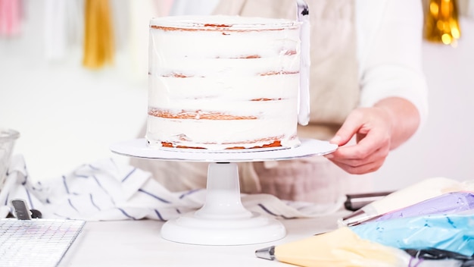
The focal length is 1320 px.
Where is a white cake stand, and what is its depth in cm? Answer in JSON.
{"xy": [222, 193], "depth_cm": 180.7}
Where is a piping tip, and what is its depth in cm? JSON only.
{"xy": [356, 218], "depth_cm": 176.9}
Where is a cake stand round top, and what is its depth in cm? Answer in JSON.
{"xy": [223, 154], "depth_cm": 169.0}
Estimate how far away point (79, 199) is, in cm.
195.7
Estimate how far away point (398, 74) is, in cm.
234.0
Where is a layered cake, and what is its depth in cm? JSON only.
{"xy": [223, 83], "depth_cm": 169.6}
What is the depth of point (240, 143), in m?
1.707
